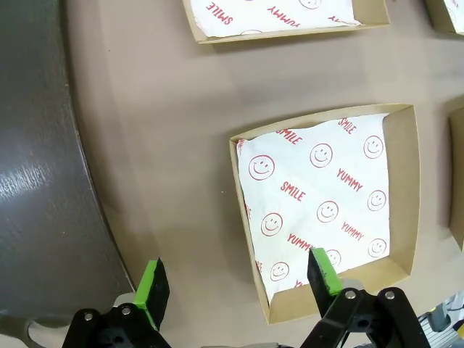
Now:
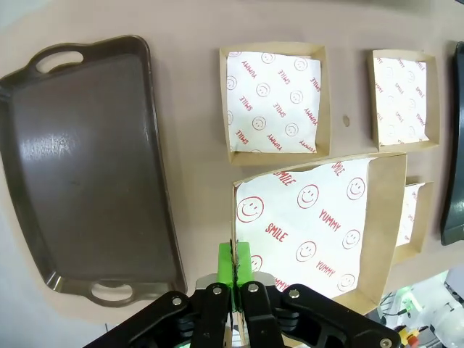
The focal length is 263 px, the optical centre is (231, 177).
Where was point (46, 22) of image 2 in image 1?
out of view
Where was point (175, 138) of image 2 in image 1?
[100, 40]
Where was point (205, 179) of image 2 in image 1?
[158, 104]
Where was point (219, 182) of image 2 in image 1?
[186, 106]
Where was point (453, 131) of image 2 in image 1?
out of view
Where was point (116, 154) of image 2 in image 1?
[15, 93]
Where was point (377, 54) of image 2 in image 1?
out of view
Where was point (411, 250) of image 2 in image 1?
out of view
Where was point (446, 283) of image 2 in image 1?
out of view
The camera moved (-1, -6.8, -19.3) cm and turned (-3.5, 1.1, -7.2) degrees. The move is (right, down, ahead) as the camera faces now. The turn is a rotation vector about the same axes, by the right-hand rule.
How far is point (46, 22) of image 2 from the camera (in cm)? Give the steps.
Same point in image 1: out of view, so can't triangulate
Depth ≈ 27.6 cm
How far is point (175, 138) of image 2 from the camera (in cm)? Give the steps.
Same point in image 1: (100, 40)
Lens distortion: too large to triangulate
Depth ≈ 33.9 cm
